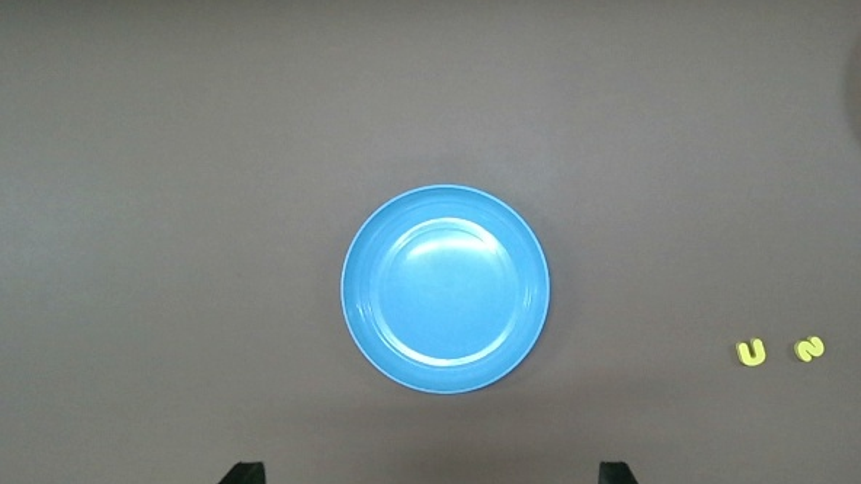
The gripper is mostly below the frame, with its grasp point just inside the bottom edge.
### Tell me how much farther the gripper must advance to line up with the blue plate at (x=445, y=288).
Looks like 38.7cm.

